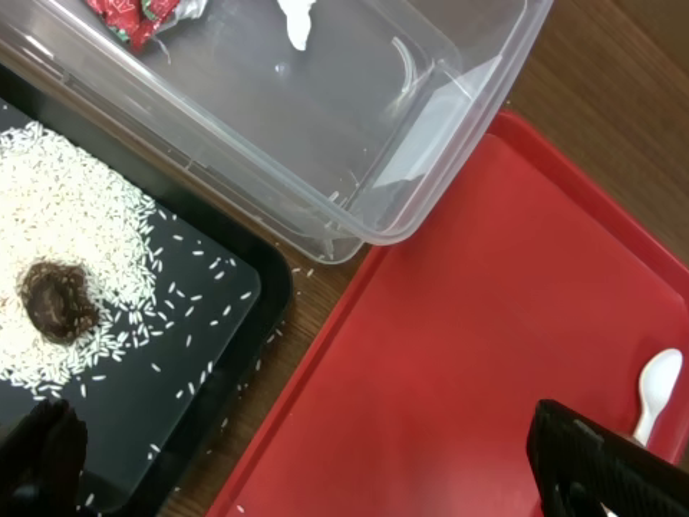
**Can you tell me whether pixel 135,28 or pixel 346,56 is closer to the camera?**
Pixel 135,28

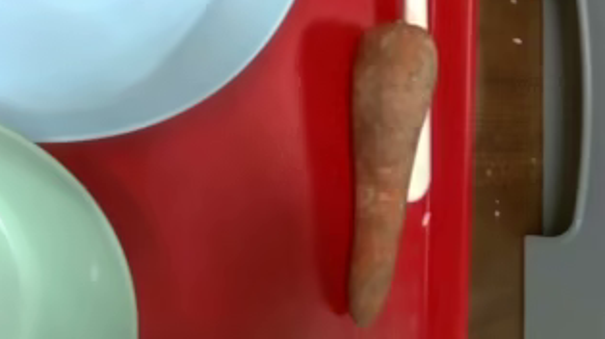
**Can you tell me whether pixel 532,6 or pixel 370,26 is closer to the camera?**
Pixel 370,26

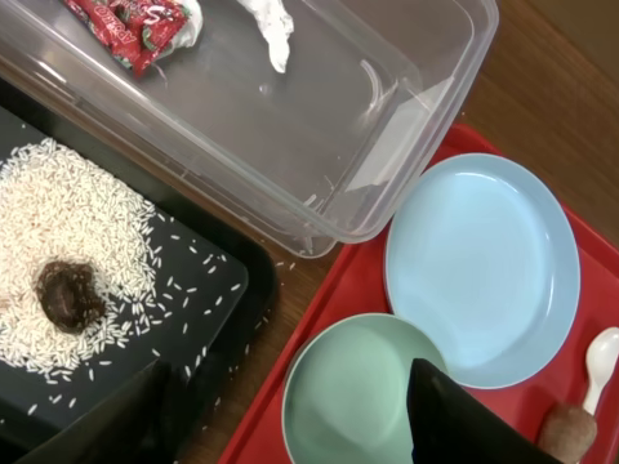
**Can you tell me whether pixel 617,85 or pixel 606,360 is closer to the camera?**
Pixel 606,360

